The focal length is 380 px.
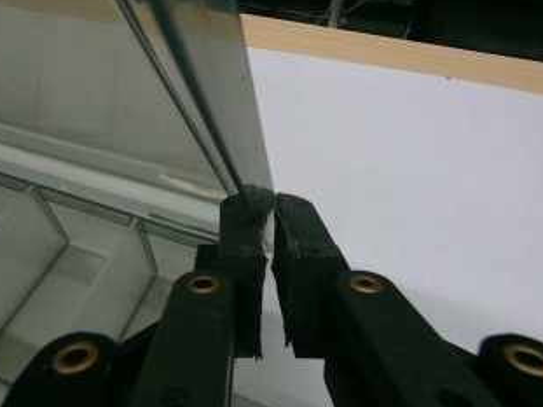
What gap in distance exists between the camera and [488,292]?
0.575 ft

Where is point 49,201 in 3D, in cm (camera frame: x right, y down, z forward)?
(-9.3, -0.1, 14.9)

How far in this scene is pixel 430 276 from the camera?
17.8 centimetres

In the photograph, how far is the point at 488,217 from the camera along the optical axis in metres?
0.202

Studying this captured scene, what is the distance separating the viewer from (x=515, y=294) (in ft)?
0.575

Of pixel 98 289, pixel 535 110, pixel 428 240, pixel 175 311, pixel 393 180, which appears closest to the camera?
pixel 175 311

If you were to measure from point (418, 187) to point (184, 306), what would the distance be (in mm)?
177

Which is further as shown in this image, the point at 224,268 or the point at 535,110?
the point at 535,110

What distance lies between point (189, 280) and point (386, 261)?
0.132 m

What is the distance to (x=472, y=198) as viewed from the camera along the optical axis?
0.209 metres

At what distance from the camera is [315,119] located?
0.243 meters

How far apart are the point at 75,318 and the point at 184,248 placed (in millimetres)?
45

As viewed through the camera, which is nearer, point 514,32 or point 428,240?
point 428,240

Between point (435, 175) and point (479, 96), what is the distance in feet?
0.282

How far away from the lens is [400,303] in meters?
0.066

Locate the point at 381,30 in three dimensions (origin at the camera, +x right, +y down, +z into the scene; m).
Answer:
(0.451, -0.719, 1.623)

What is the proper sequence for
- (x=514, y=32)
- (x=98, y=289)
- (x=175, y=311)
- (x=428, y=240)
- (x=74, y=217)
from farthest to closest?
(x=514, y=32)
(x=428, y=240)
(x=74, y=217)
(x=98, y=289)
(x=175, y=311)

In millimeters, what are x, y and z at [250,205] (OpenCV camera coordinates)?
(-5, 0, 89)

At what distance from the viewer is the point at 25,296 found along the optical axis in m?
0.155

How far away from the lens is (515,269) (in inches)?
7.21

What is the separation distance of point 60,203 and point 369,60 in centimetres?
28.2

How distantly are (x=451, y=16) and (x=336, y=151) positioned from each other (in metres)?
0.774

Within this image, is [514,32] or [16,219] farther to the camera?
[514,32]
